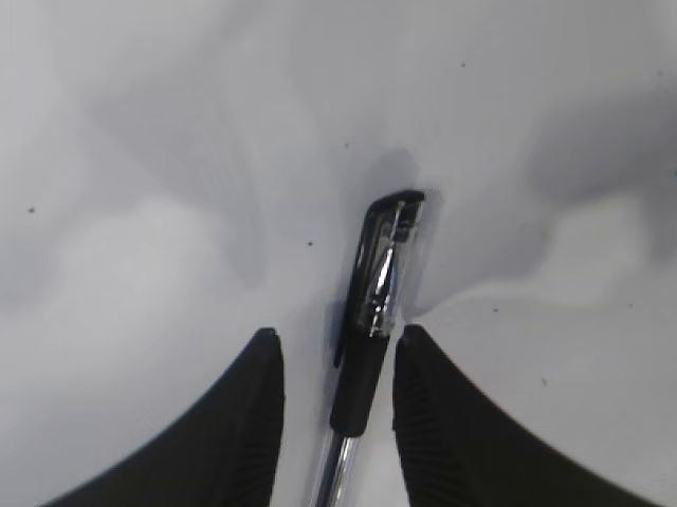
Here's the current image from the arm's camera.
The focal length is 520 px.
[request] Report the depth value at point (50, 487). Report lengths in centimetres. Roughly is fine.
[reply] Around 16 centimetres.
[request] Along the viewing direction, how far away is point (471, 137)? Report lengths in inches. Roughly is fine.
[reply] Around 5 inches.
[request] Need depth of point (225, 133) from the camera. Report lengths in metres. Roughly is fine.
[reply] Around 0.13 metres.
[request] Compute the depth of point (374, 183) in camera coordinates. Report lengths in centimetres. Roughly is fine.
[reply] Around 13 centimetres.
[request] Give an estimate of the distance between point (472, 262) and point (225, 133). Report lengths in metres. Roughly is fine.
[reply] Around 0.07 metres.
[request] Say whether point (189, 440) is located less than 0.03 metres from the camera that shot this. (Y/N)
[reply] N.
